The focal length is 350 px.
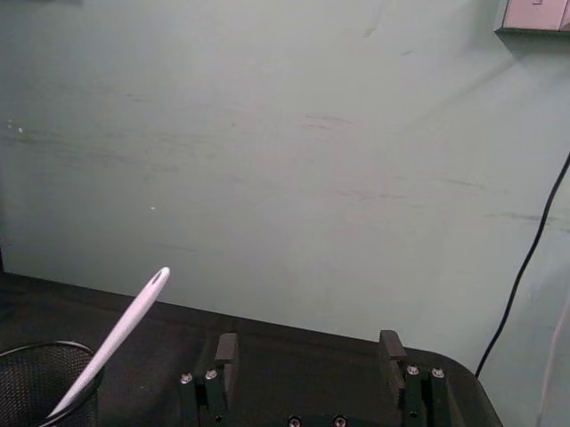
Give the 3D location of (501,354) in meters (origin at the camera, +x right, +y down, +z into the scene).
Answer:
(0.494, 0.320, 0.789)

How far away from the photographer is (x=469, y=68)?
0.632 meters

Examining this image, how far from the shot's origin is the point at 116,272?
865 mm

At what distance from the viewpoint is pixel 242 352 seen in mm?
435

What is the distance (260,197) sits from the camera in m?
0.761

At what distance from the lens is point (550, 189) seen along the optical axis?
671mm

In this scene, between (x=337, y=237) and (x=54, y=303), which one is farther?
(x=337, y=237)

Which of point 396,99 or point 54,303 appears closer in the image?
point 54,303

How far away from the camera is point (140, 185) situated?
79.1cm

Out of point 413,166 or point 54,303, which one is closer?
point 54,303

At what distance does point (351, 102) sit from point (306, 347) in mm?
460

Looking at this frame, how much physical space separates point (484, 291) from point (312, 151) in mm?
478

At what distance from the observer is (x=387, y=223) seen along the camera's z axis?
2.422 ft

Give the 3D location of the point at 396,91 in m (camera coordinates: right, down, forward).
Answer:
(0.212, -0.233, 0.662)

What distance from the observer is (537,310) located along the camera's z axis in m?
0.746

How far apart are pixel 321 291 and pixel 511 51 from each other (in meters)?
0.597

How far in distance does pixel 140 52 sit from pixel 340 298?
0.680 metres
